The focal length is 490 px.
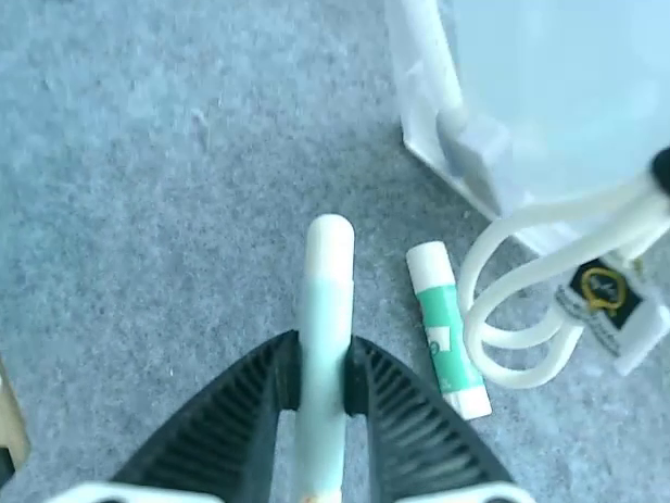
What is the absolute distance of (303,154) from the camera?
0.861 ft

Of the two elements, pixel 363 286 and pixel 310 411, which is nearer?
pixel 310 411

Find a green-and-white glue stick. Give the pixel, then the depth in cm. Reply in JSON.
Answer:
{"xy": [447, 330], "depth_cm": 22.3}

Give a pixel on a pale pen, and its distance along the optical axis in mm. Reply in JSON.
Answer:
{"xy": [324, 287], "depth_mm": 113}

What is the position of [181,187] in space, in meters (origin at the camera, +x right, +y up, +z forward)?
(-0.076, 0.032, 0.245)

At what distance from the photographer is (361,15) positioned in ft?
0.991

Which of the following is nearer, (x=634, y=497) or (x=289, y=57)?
(x=634, y=497)

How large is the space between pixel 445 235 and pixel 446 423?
7.02 inches

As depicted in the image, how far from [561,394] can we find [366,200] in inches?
5.45

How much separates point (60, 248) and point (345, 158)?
14.4cm

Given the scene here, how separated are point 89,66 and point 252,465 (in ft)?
0.810

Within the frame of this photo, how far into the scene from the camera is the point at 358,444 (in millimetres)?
215

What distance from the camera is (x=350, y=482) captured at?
21.0 cm

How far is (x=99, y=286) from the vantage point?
223 mm

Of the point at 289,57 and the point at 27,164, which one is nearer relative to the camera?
the point at 27,164

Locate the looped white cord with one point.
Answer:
(529,374)

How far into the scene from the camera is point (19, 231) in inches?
8.89

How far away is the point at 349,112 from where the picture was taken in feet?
0.907

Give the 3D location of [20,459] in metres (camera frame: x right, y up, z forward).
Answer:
(-0.124, -0.082, 0.195)

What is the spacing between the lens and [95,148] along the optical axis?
0.245 metres
